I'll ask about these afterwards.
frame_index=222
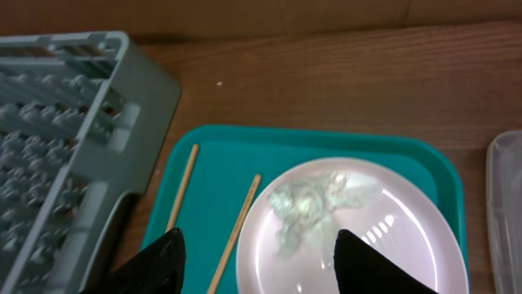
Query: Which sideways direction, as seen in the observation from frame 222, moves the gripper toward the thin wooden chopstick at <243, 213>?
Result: left
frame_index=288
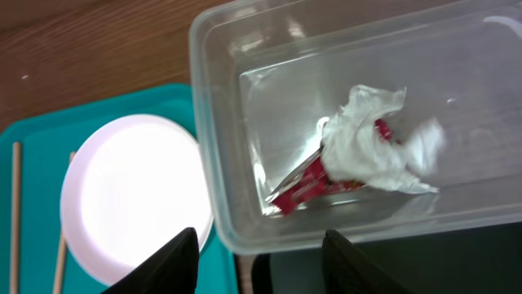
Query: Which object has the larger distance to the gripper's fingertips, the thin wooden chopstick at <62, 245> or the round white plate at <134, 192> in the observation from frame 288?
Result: thin wooden chopstick
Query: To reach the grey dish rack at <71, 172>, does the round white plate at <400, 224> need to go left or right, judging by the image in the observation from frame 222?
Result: left
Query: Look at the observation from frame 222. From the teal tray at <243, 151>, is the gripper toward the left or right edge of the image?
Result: right
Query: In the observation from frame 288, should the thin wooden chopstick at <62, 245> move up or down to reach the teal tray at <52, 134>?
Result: up
